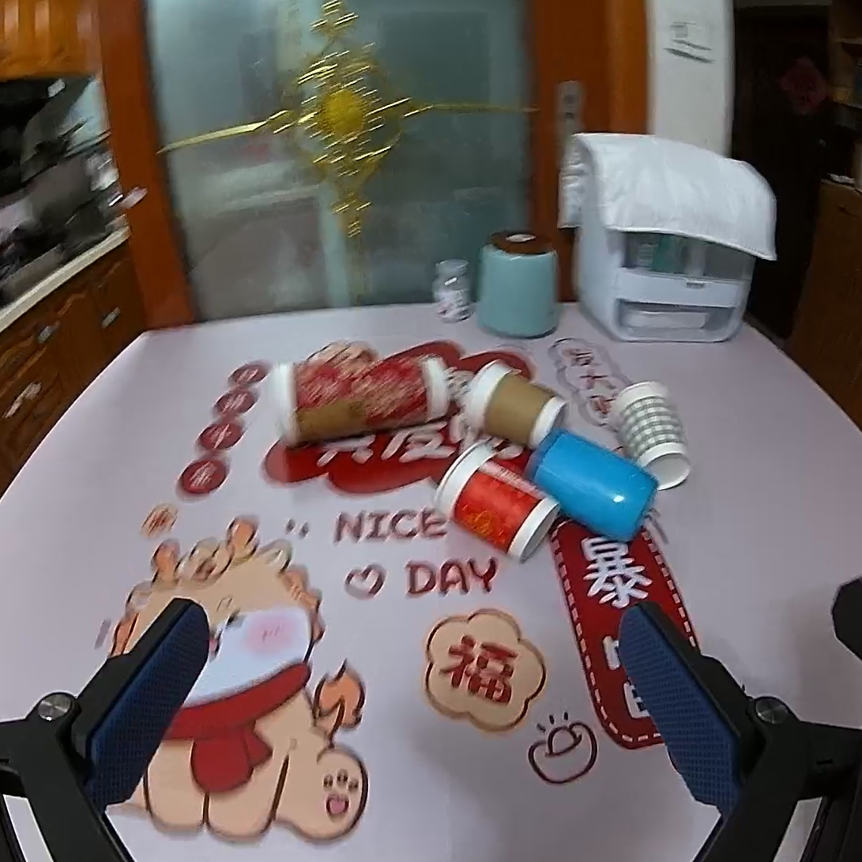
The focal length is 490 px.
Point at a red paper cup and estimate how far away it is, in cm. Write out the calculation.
Position in the image: (483, 495)
Edge pixels: (475, 534), (516, 474)
Apparent size = √((516 − 475)² + (534 − 474)²) = 73 px
Actual size ≈ 5.4 cm
Depth = focal length × actual size / apparent size = 490 × 5.4 / 73 = 36.2 cm
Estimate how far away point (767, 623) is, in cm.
29.7
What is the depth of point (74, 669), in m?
0.296
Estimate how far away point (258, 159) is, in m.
0.641
